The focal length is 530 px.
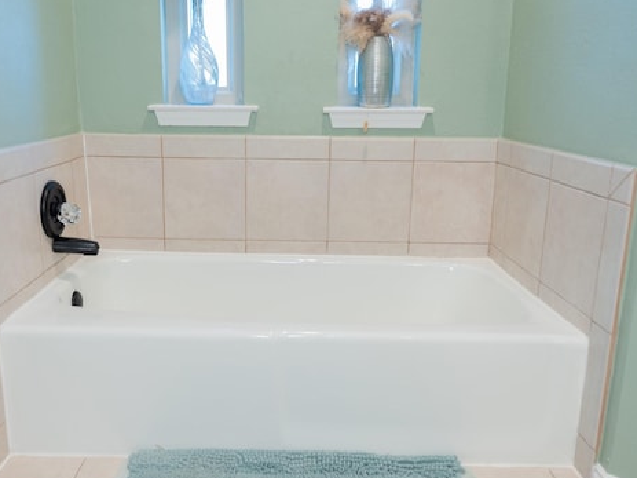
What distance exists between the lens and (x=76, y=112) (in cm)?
200

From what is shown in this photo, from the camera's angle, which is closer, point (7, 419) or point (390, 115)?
point (7, 419)

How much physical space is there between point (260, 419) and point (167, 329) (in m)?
0.37

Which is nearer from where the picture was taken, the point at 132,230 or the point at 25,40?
the point at 25,40

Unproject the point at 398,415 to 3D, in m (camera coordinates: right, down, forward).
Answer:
(0.22, 0.49, 1.53)

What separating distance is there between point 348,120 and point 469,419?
1.12 m

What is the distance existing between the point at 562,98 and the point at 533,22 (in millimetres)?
367

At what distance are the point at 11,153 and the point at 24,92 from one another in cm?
23

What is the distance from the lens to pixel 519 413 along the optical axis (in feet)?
5.07

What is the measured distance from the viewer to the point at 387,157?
6.87ft

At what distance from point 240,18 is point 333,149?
0.63 metres

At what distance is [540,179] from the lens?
5.81 feet

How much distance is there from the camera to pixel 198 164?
207cm

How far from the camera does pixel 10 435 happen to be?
1.50 m

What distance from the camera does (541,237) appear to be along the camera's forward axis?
69.6 inches

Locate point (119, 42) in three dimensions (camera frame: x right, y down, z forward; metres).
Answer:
(-0.76, -0.75, 1.96)

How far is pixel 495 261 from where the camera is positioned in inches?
84.6

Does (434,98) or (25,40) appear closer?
(25,40)

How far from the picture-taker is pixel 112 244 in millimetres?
2148

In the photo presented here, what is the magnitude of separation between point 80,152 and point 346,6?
1.17 m

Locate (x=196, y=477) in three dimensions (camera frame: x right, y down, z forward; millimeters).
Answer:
(-331, 639, 1436)
